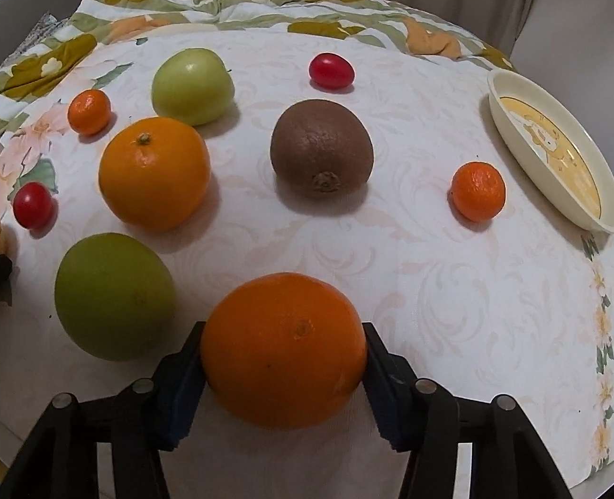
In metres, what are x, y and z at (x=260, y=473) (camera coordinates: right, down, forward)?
(-0.018, 0.095, 0.095)

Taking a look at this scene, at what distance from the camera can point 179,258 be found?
5.30 inches

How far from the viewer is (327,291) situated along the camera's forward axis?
9.8cm

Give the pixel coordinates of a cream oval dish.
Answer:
(554,155)

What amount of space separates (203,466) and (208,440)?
0.043ft

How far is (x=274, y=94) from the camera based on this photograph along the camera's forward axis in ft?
0.637

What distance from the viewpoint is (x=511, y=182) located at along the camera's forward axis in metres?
0.183

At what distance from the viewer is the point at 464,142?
0.635 feet

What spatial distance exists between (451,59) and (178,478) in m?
0.972

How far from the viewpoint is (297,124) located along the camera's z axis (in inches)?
5.06

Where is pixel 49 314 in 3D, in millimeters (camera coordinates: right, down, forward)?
(-143, 36, 112)

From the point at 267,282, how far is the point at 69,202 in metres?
0.156

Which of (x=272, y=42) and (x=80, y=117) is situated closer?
(x=80, y=117)

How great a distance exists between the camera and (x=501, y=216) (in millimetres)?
167

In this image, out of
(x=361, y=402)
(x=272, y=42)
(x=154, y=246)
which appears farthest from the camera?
(x=272, y=42)

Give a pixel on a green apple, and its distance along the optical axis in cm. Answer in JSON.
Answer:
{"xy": [193, 86], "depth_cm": 13.9}

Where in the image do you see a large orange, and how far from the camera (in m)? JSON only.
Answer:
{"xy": [284, 349], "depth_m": 0.081}

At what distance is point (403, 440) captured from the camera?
6.2 cm

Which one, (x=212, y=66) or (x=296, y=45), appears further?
(x=296, y=45)

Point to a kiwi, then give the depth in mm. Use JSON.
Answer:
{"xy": [322, 148], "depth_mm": 125}

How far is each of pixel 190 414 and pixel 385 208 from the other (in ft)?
0.450

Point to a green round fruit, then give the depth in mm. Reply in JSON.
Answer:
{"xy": [114, 296], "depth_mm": 80}
